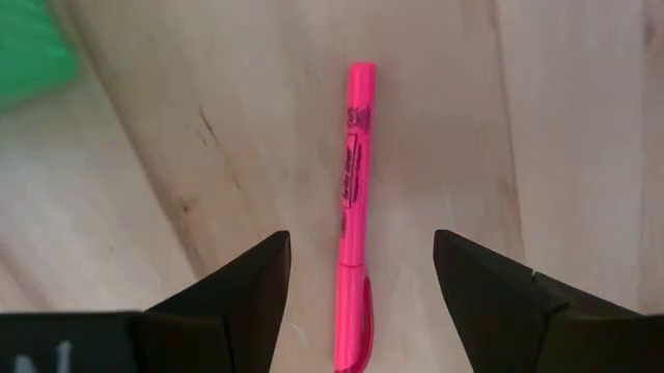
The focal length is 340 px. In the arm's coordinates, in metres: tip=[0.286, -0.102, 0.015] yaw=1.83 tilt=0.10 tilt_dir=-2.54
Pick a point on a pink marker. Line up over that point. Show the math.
Pink marker: pixel (353, 197)
Going straight down, the gripper lands at: (362, 222)
Gap right in the picture ~ -0.004 m
Gap up in the picture ~ 0.010 m
Picture right, in the arm's axes = (cos(yaw), sin(yaw)) = (cos(1.83), sin(1.83)) = (-0.256, 0.967)
Picture up, in the arm's axes = (-sin(yaw), cos(yaw)) = (-0.967, -0.256)
Move = gap right * picture right + gap up * picture up = -0.004 * (-0.256, 0.967) + 0.010 * (-0.967, -0.256) = (-0.009, -0.006) m
Target = tip + move = (0.286, -0.102) + (-0.009, -0.006) = (0.277, -0.108) m
Distance to move = sqrt((-0.009)**2 + (-0.006)**2) = 0.011 m
Already lined up (within 0.02 m)? 0.011 < 0.02, so yes
